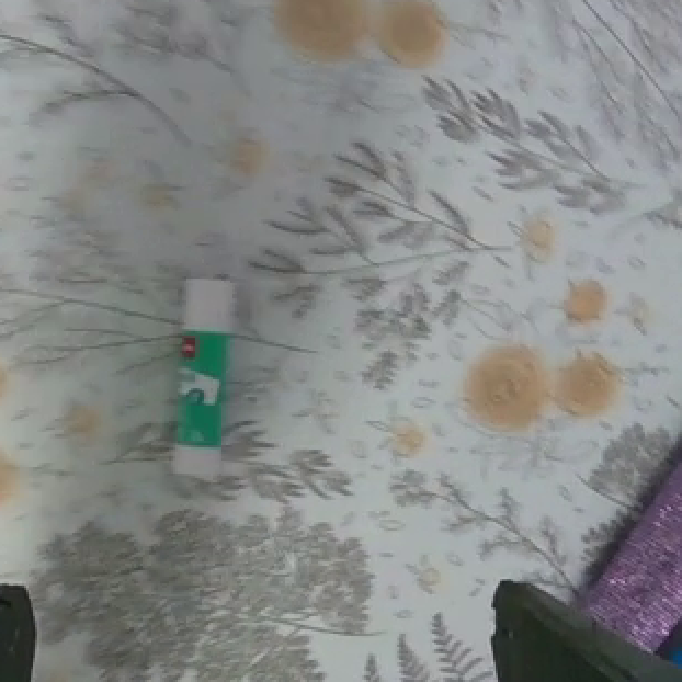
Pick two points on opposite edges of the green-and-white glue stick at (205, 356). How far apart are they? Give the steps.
True size ≈ 8.2 cm
Edges: (197, 477), (211, 280)
Size in the image = √((211 − 197)² + (477 − 280)²) = 197 px
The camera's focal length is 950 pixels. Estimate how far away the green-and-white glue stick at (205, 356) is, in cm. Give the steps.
Distance from the camera = focal length × true size / size in the image = 950 × 8.2 / 197 = 39.5 cm
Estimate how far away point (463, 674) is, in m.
0.458
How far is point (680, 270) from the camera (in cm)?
44.6
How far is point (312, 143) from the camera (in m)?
0.401
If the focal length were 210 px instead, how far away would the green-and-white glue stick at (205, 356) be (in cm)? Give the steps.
Distance from the camera = focal length × true size / size in the image = 210 × 8.2 / 197 = 8.7 cm
